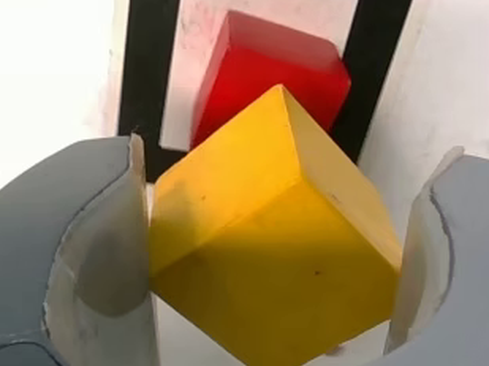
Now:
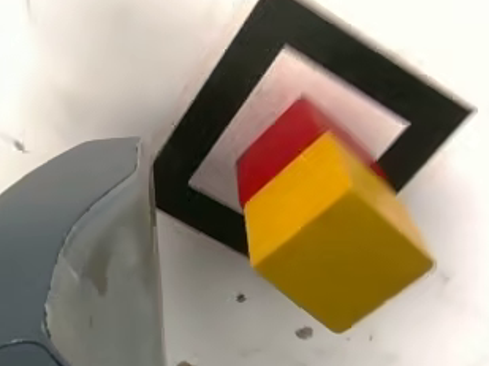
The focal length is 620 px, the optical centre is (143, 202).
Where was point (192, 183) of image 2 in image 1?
[164, 143]
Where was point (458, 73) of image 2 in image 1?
out of view
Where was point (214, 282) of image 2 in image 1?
hidden
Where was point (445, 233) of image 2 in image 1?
[468, 95]
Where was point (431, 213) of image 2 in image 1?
[439, 78]
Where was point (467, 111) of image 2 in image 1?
out of view
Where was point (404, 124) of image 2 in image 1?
out of view
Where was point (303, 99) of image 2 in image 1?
[230, 13]
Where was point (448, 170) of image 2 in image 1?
[435, 23]
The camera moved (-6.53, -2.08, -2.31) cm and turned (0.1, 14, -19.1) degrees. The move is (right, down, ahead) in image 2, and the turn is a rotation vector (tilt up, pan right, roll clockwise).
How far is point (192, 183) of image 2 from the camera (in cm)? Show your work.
Match in image 1: (164, 143)
Lens distortion: small
Corrected for the turn = (164, 143) rotated by (-0.1, -14, 19.1) degrees = (32, 128)
Parallax in x = 32 - 192 = -160 px
Pixels from centre = 32 - 143 = -111 px
Depth = (focal length × move right - pixels from centre × move ahead) / parallax = (620 × (-6.53) - (-111) × (-2.31)) / (-160) = (-4048.6 - 256.41) / (-160) = -4305.01 / (-160) = 26.9 cm
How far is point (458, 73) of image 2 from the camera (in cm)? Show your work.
Match in image 1: out of view, so can't triangulate
Depth by eye ≈ 23.7 cm
